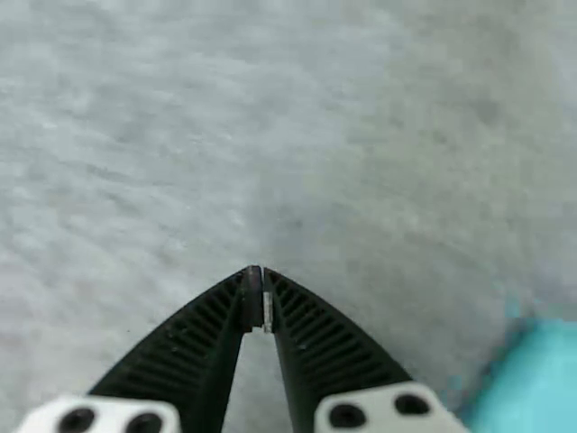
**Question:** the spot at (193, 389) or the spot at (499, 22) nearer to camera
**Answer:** the spot at (193, 389)

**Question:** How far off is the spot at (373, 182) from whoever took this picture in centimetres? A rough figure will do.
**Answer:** about 14 cm

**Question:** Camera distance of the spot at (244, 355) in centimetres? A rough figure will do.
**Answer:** about 15 cm

